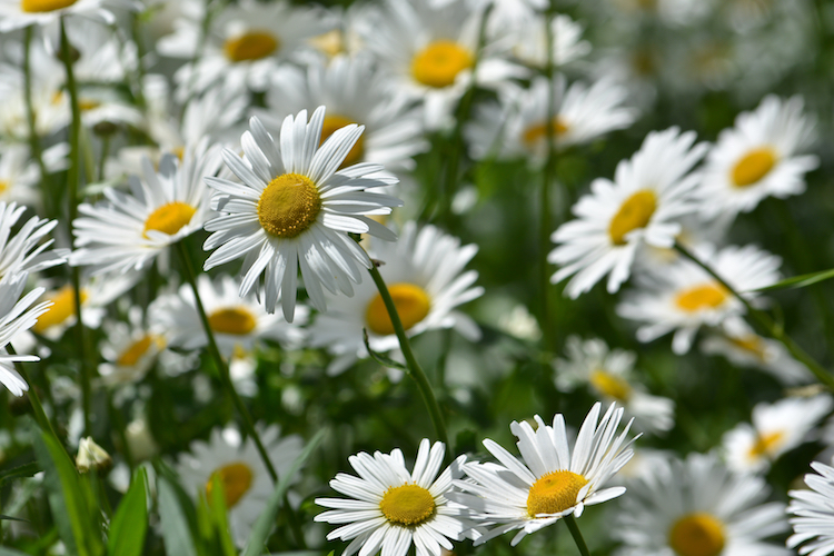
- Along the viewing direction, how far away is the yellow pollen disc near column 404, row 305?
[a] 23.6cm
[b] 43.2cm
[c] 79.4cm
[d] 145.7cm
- b
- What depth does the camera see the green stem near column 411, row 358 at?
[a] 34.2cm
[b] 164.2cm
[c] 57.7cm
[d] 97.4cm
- a
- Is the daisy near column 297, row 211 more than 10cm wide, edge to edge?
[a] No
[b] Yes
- a
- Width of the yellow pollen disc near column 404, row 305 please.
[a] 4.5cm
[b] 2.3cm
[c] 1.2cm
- b
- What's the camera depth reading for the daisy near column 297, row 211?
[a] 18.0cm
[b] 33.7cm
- b
